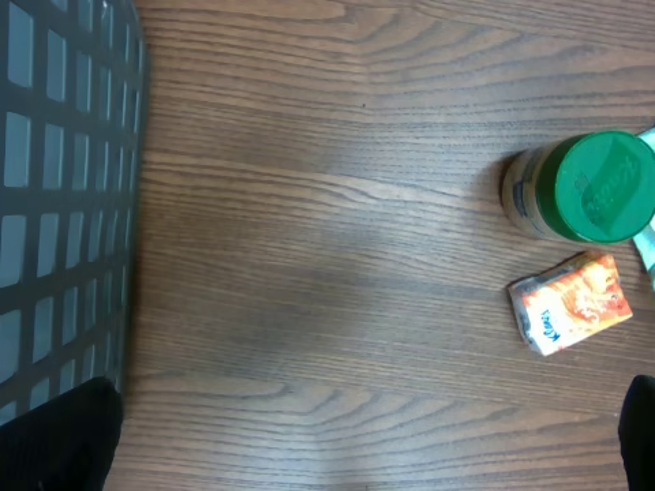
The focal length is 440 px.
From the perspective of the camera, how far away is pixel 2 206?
166 millimetres

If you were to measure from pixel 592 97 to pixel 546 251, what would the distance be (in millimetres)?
121

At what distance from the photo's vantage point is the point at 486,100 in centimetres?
32.2

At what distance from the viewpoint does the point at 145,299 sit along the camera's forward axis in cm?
33.8

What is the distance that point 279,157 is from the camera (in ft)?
1.075

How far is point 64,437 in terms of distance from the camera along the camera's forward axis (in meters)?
0.078

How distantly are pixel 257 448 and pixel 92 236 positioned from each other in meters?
0.205

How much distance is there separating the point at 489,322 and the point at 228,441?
0.222m

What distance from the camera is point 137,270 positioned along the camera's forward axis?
0.336 metres

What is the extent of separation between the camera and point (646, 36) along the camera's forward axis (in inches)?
12.46

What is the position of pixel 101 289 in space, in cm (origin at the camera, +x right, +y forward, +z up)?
(-13.1, 26.5, -2.6)

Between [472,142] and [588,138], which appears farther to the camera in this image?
[472,142]

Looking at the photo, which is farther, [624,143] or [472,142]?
[472,142]

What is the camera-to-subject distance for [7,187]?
0.168 meters

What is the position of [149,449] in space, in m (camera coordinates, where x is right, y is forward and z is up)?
(-0.136, 0.348, -0.157)

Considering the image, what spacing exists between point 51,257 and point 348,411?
0.764 feet

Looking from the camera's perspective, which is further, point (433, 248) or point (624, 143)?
point (433, 248)

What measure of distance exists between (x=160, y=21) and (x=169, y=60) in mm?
28

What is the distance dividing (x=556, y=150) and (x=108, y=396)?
9.82 inches

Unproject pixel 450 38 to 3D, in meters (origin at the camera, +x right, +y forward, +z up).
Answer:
(0.091, 0.319, 0.152)

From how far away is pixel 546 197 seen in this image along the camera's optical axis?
9.60 inches
